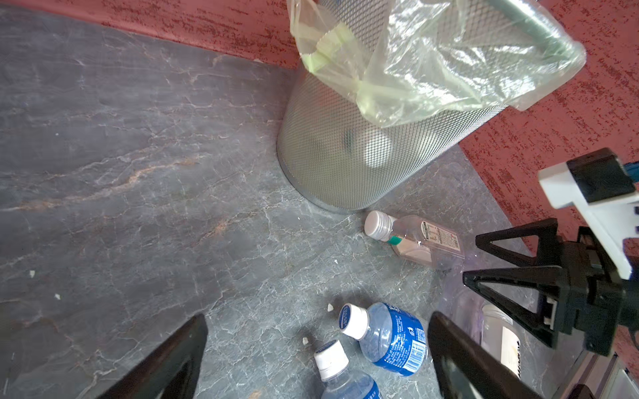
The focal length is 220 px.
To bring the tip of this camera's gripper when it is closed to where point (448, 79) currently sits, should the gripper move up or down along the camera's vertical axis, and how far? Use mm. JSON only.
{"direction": "up", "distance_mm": 131}

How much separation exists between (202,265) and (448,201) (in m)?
0.518

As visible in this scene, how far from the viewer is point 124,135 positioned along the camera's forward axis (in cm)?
28.7

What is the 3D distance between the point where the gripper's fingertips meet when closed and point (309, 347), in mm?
197

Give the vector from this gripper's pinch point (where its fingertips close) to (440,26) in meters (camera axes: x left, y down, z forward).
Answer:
(-0.081, -0.155, 0.051)

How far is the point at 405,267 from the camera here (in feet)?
1.230

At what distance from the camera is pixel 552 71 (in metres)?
0.158

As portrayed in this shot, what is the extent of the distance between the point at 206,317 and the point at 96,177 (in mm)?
191

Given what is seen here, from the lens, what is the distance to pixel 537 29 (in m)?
0.139

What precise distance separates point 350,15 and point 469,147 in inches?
28.53

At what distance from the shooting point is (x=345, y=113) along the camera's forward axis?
24.8 cm

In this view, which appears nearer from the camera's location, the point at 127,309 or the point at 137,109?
the point at 127,309

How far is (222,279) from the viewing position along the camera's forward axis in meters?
0.254

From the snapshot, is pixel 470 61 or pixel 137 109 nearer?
pixel 470 61

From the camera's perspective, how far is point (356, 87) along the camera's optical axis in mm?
185

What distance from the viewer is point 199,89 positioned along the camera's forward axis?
0.374m

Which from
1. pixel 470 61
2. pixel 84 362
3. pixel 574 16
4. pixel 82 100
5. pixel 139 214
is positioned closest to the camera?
pixel 470 61

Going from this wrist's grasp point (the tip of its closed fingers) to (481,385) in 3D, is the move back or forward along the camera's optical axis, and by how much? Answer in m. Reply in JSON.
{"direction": "back", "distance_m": 0.028}

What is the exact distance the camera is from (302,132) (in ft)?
1.001

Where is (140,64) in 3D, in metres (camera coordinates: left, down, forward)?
(0.275, -0.194, 0.349)

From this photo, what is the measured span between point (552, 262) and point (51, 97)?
612 millimetres

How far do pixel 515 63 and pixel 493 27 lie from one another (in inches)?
1.22

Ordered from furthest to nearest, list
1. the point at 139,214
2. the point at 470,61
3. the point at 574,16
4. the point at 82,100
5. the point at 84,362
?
the point at 574,16 → the point at 82,100 → the point at 139,214 → the point at 84,362 → the point at 470,61

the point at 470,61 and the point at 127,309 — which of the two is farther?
the point at 127,309

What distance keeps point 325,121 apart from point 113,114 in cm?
27.7

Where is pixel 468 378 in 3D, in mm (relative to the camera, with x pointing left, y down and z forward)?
(-48, 54, 71)

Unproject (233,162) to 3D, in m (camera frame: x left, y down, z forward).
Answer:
(0.124, -0.050, 0.334)
